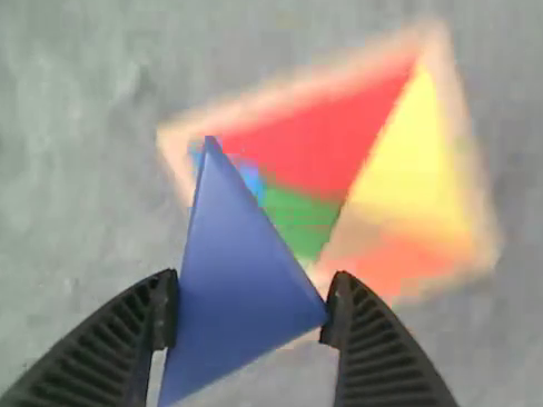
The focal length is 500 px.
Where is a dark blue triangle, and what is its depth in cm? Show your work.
Position in the image: (228, 234)
Opposite edges: (181, 273), (318, 294)
Size in pixels = √((318 − 181)² + (294 − 273)²) = 139 px
Actual size ≈ 3.4 cm
Distance = focal length × actual size ÷ size in pixels = 500 × 3.4 ÷ 139 = 12.2 cm
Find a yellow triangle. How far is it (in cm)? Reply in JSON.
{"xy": [412, 174], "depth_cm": 21.4}
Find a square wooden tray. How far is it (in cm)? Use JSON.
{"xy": [295, 83], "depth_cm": 20.3}
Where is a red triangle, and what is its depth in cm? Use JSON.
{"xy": [323, 140], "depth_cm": 20.6}
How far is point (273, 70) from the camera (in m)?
0.203
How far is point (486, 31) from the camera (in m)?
0.205
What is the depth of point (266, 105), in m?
0.200
